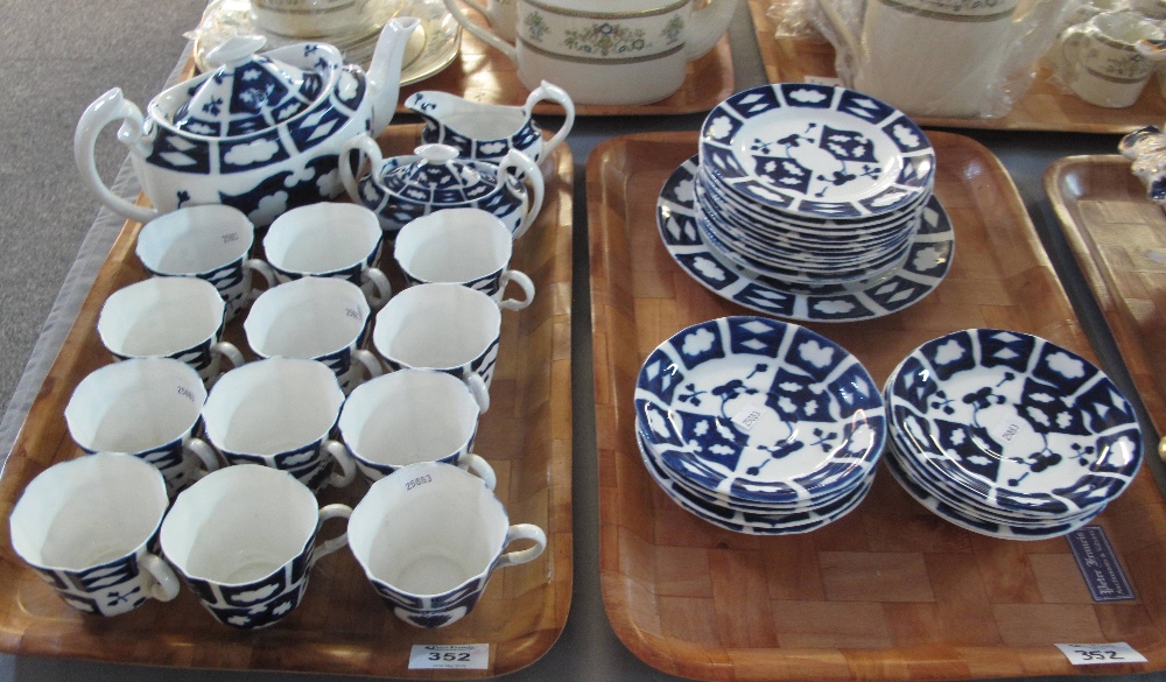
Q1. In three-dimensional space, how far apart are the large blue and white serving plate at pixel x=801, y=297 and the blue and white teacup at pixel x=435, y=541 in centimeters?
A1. 32.1

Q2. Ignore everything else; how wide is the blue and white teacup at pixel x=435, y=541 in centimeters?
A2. 9.4

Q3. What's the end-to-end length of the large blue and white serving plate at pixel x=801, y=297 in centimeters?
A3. 19.9

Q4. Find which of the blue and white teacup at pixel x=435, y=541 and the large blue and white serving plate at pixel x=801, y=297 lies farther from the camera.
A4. large blue and white serving plate

